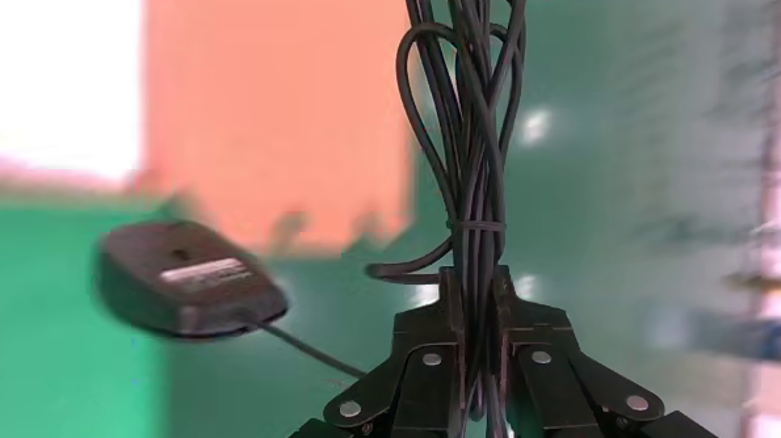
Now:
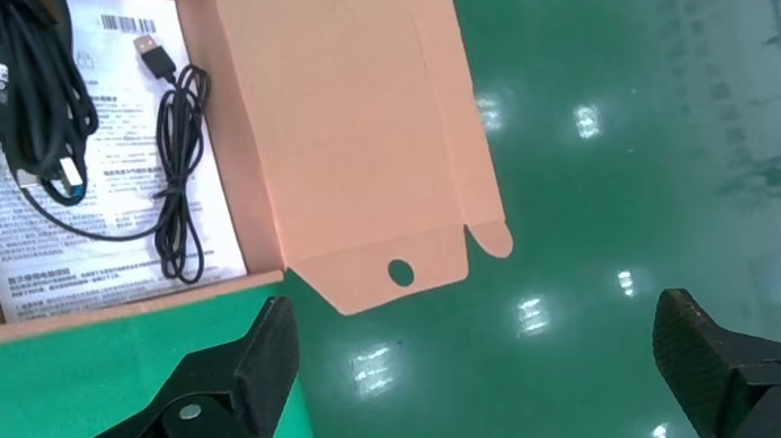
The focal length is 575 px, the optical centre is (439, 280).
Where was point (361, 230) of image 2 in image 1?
[287, 173]
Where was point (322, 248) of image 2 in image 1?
[243, 180]
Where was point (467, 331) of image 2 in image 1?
[362, 296]
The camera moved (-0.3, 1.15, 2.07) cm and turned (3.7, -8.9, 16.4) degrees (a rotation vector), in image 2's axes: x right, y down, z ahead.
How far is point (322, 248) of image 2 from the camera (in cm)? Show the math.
Match in image 1: (243, 180)
Lens distortion: small
Without the rotation = (243, 180) rotated by (-3.7, 8.9, -16.4) degrees = (324, 265)
Shift in y = 265 - 248 = 17 px
Pixels from centre = 265 - 280 = -15 px
Depth = (focal length * move down - pixels from centre * move ahead) / shift = (575 * 1.15 - (-15) * 2.07) / 17 = (661.25 - (-31.05)) / 17 = 692.3 / 17 = 40.7 cm
